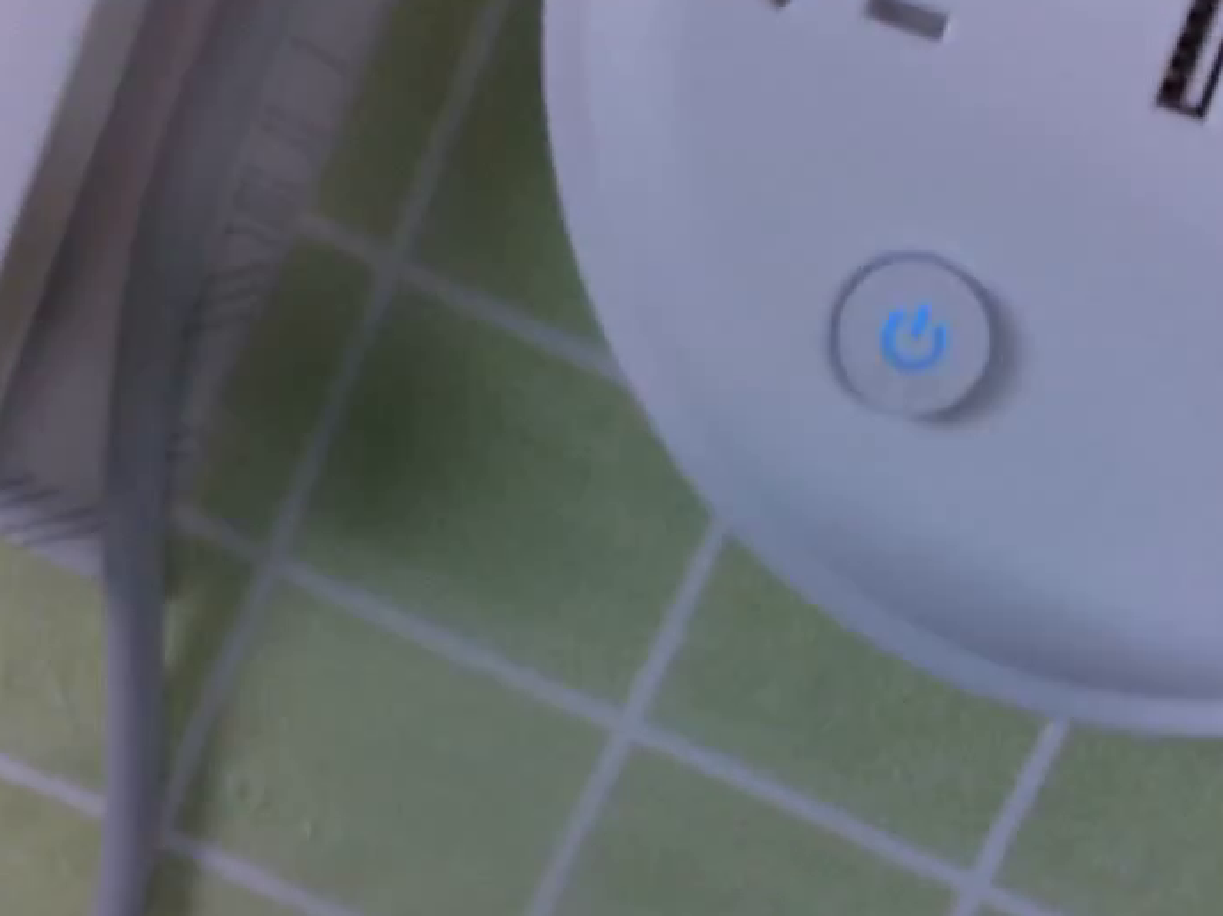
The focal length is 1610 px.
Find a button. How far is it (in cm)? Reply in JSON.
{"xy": [911, 311], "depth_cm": 15.3}
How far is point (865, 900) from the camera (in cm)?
20.0
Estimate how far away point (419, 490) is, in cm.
19.1
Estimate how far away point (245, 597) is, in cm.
19.4
